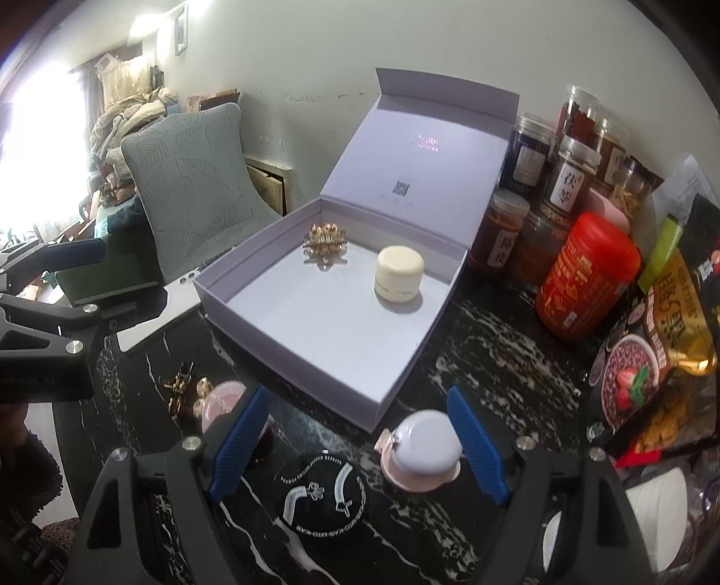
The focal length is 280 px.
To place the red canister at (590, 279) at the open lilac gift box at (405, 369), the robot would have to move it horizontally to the left in the image.
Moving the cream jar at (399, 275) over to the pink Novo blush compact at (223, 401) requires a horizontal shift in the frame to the left.
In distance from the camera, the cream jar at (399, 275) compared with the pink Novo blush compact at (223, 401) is farther.
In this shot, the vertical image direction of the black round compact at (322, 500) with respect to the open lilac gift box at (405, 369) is down.
